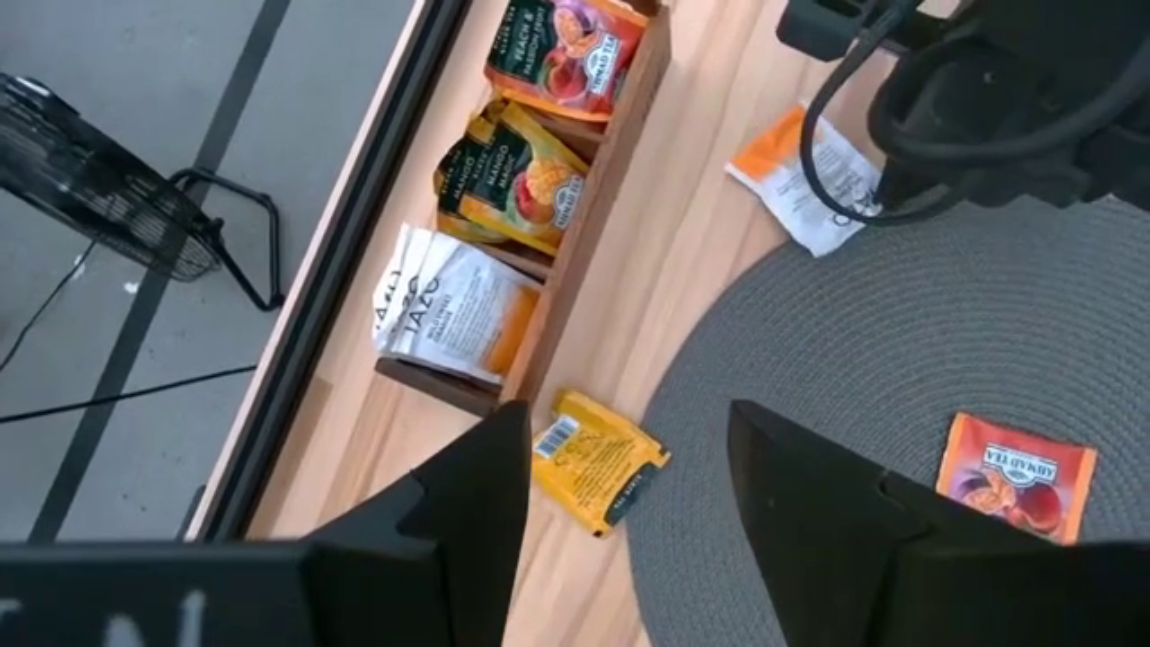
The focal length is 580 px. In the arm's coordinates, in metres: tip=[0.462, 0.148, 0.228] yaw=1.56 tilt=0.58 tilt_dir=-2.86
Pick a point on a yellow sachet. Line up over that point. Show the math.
Yellow sachet: at (602, 460)
Going straight down, the gripper lands at: (676, 442)
Error right in the image ≈ -0.042 m
Error up in the image ≈ -0.009 m
Image right, in the arm's axes = (cos(yaw), sin(yaw)) = (cos(1.56), sin(1.56)) = (0.011, 1.000)
Image up, in the arm's axes = (-sin(yaw), cos(yaw)) = (-1.000, 0.011)
Move = error right × image right + error up × image up = -0.042 × (0.011, 1.000) + (-0.009) × (-1.000, 0.011) = (0.009, -0.042) m
Goal = tip + move = (0.462, 0.148) + (0.009, -0.042) = (0.471, 0.106) m
Length of the move = √(0.009² + (-0.042)²) = 0.043 m
Lined up to begin with (within 0.02 m)? 0.043 ≥ 0.02, so no
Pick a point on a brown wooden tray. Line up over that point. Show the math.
Brown wooden tray: at (543, 310)
Going straight down, the gripper lands at: (676, 442)
Error right in the image ≈ -0.064 m
Error up in the image ≈ 0.067 m
Image right, in the arm's axes = (cos(yaw), sin(yaw)) = (cos(1.56), sin(1.56)) = (0.011, 1.000)
Image up, in the arm's axes = (-sin(yaw), cos(yaw)) = (-1.000, 0.011)
Move = error right × image right + error up × image up = -0.064 × (0.011, 1.000) + 0.067 × (-1.000, 0.011) = (-0.068, -0.063) m
Goal = tip + move = (0.462, 0.148) + (-0.068, -0.063) = (0.394, 0.085) m
Length of the move = √((-0.068)² + (-0.063)²) = 0.093 m
Lined up to begin with (within 0.02 m)? 0.093 ≥ 0.02, so no
